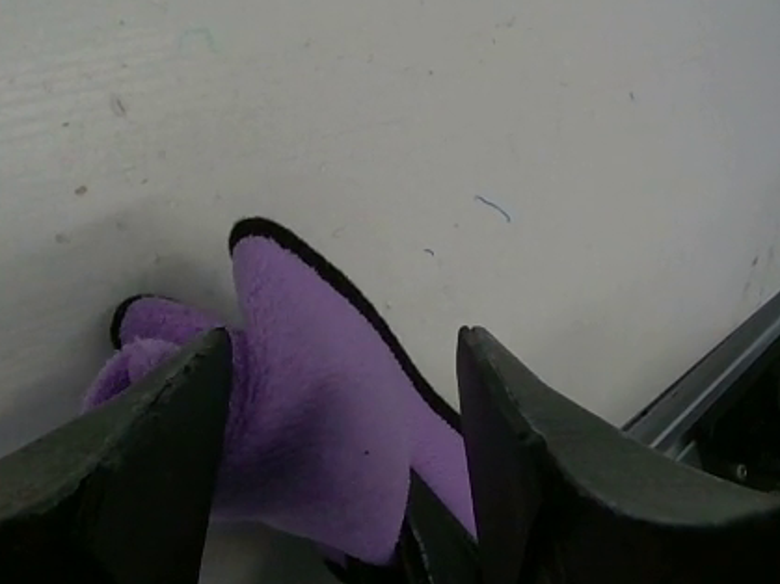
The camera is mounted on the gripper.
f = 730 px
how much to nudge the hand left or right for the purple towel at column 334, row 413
Just about 0.5 centimetres to the left.

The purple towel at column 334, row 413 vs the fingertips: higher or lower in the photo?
The purple towel at column 334, row 413 is lower in the photo.

